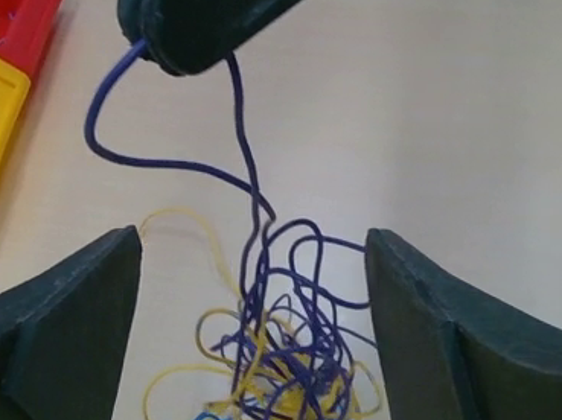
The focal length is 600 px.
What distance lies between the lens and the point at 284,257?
388mm

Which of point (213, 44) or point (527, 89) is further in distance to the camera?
point (527, 89)

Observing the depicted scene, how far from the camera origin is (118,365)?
0.425 feet

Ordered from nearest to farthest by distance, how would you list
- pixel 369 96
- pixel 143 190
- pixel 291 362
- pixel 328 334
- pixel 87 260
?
pixel 87 260, pixel 291 362, pixel 328 334, pixel 143 190, pixel 369 96

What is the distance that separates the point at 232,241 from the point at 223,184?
0.047 meters

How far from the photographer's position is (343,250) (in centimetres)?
38.6

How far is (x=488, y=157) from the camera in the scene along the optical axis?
414 millimetres

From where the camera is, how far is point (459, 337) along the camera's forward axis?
82 mm

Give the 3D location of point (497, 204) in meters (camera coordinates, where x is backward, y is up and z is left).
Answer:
(-0.393, 0.004, -0.142)

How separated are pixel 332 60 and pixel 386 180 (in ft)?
0.415

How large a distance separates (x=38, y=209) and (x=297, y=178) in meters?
0.187

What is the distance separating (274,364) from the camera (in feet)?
1.112

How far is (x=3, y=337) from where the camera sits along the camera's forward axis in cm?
8.1

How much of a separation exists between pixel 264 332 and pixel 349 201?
0.112 m

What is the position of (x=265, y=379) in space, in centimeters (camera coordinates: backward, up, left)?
(-33.8, -9.4, 0.9)

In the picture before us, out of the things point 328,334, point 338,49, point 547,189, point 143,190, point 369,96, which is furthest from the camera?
point 338,49

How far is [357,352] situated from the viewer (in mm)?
350

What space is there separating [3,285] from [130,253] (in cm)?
29.7

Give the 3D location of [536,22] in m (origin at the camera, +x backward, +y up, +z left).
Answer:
(-0.482, 0.155, -0.211)

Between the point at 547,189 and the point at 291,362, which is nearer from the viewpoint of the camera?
the point at 291,362

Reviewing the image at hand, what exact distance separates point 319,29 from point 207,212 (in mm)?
198

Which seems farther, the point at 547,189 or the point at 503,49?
the point at 503,49

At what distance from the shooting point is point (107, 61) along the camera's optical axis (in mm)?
502
